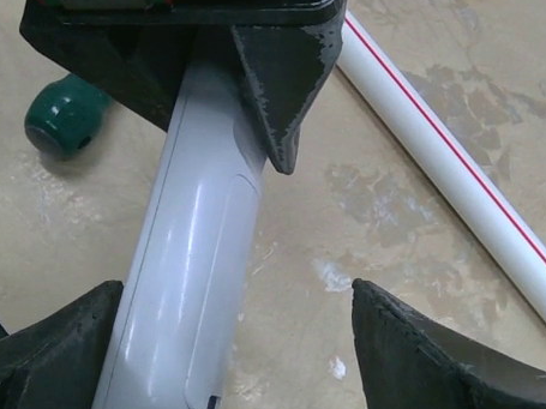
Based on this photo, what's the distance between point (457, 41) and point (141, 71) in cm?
29cm
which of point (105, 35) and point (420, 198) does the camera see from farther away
point (420, 198)
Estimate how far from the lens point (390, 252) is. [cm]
30cm
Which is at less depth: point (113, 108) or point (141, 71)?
point (141, 71)
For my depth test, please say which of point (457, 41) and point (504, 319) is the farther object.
point (457, 41)
